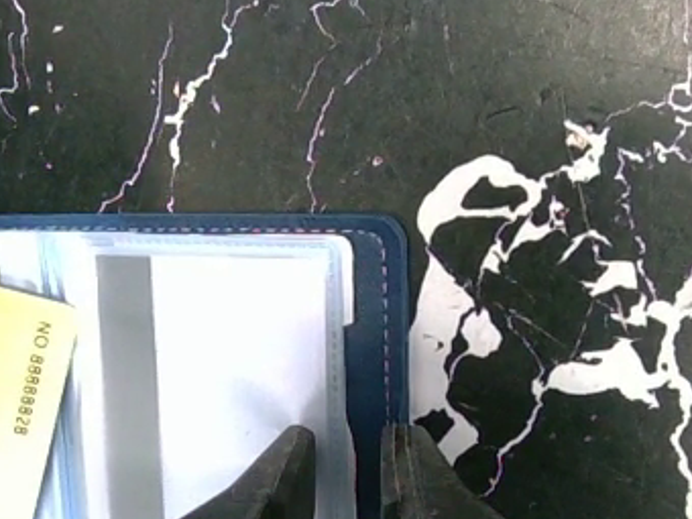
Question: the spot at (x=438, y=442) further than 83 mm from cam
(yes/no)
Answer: yes

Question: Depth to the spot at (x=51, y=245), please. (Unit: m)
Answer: roughly 0.166 m

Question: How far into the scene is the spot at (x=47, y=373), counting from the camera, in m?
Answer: roughly 0.165 m

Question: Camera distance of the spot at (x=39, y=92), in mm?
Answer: roughly 168 mm

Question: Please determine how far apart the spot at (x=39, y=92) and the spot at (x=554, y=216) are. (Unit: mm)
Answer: roughly 105 mm

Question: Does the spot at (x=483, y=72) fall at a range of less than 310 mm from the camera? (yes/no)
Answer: yes

